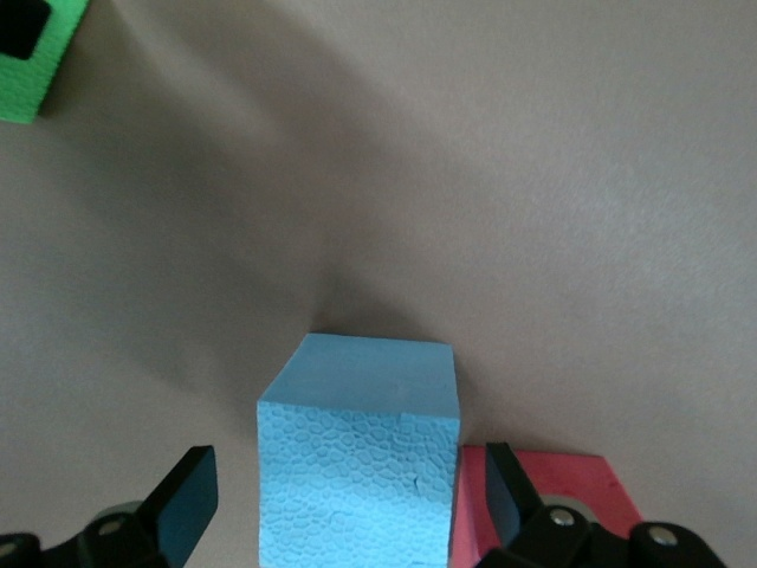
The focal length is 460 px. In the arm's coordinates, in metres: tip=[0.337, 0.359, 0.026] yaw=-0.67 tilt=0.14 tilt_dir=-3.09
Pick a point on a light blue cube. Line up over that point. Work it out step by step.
Light blue cube: pixel (361, 454)
Spot straight below the gripper: (351, 452)
Error right in the image ≈ 0.010 m
Error up in the image ≈ 0.023 m
Image right, in the arm's axes = (cos(yaw), sin(yaw)) = (cos(-0.67), sin(-0.67)) = (0.784, -0.621)
Image up, in the arm's axes = (-sin(yaw), cos(yaw)) = (0.621, 0.784)
Move = error right × image right + error up × image up = 0.010 × (0.784, -0.621) + 0.023 × (0.621, 0.784) = (0.022, 0.012) m
Target = tip + move = (0.337, 0.359) + (0.022, 0.012) = (0.359, 0.371) m
Length of the move = √(0.022² + 0.012²) = 0.025 m
Already lined up (within 0.02 m)? 0.025 ≥ 0.02, so no
